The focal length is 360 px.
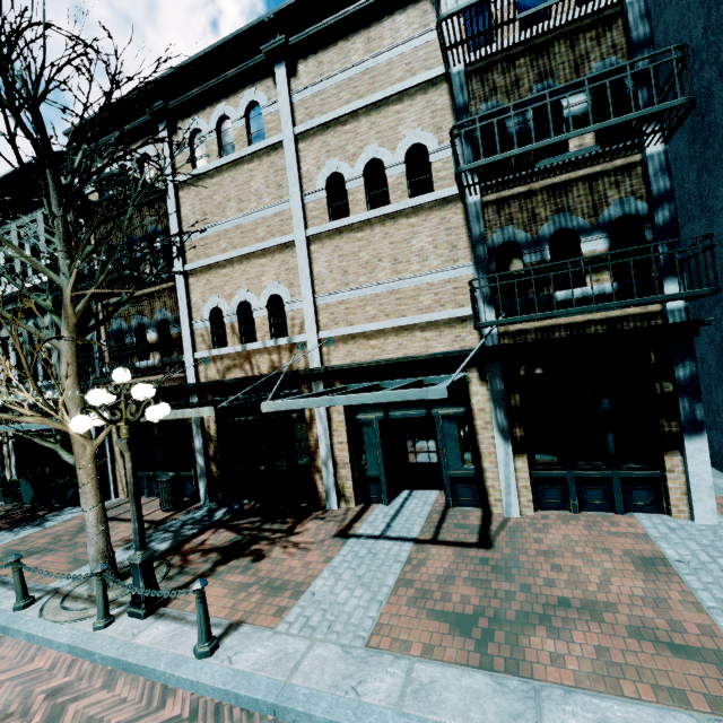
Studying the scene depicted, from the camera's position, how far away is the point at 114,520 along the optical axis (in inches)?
383

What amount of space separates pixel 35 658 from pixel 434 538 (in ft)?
20.1

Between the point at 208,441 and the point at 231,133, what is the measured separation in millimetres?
8481

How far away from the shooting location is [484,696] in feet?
11.4

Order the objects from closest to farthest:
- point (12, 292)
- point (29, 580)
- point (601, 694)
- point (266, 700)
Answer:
point (601, 694)
point (266, 700)
point (29, 580)
point (12, 292)

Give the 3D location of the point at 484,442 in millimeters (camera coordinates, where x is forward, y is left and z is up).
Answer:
(7445, -2524, -1664)

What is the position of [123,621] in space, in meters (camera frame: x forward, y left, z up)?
(5.28, 3.47, -3.80)

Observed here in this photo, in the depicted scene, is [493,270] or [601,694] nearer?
[601,694]

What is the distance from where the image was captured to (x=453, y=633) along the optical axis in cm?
434

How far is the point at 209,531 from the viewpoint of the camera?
26.9 feet

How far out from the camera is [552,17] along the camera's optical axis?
6.75 meters

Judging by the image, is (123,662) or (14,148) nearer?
(123,662)

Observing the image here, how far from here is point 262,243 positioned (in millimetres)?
9234

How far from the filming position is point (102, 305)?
11.8 m

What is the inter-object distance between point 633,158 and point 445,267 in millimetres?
3622

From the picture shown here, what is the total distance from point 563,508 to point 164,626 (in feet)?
23.2

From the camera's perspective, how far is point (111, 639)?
4.90 m

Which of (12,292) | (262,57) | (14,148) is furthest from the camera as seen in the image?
(12,292)

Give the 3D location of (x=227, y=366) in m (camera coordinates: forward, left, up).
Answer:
(9.89, 3.66, -0.14)

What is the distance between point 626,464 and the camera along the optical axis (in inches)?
265

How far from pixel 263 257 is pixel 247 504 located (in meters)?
6.56

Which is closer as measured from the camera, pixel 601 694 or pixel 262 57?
pixel 601 694

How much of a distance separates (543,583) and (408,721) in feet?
9.04
